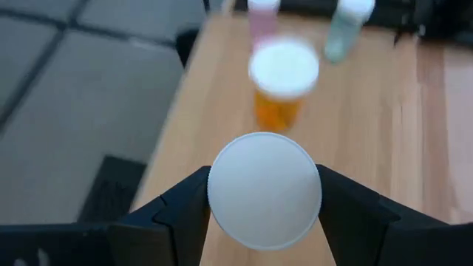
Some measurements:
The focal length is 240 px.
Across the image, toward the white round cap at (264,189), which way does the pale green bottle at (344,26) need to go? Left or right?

left

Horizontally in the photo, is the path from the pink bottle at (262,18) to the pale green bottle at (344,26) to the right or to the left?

right

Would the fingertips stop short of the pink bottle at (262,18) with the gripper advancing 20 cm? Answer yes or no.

No.

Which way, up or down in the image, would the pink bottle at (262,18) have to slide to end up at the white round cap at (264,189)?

down

